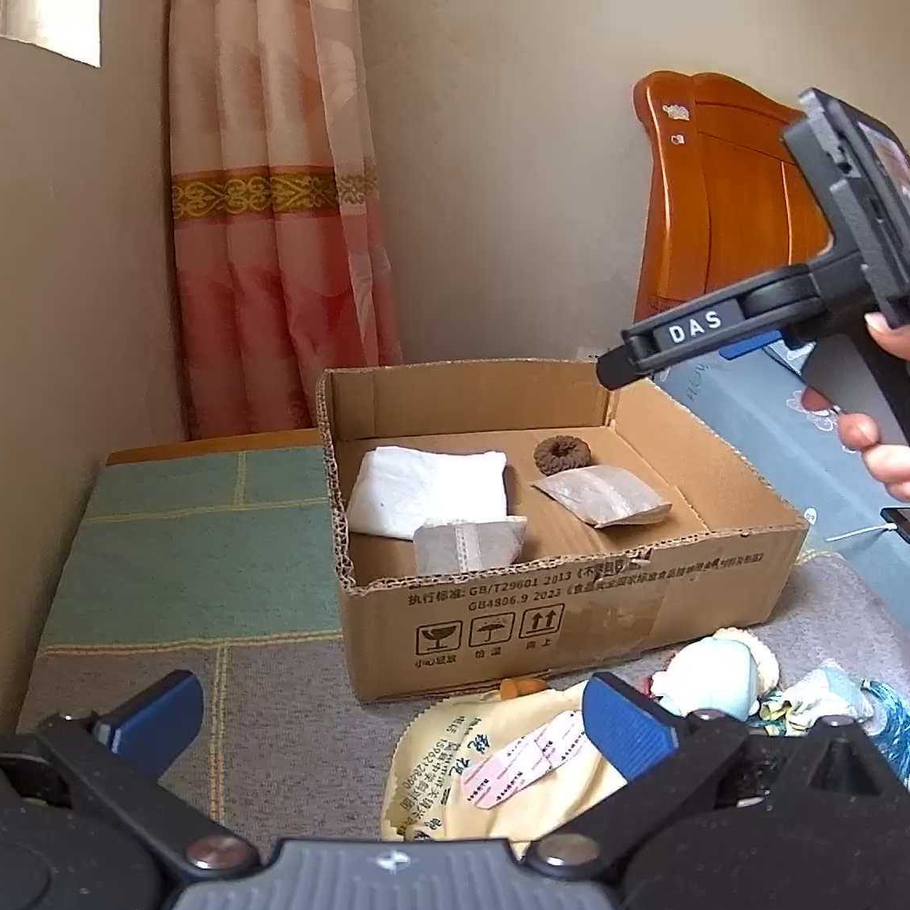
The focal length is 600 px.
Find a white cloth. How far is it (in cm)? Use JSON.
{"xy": [405, 488], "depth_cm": 39.8}
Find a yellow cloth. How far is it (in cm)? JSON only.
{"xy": [423, 805], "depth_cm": 23.8}
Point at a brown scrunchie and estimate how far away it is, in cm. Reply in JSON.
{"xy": [560, 452], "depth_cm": 44.4}
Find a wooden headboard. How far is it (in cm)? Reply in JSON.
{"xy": [733, 211], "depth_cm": 101.5}
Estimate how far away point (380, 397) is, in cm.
45.9
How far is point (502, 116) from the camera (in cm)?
101.3
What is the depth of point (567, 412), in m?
0.493
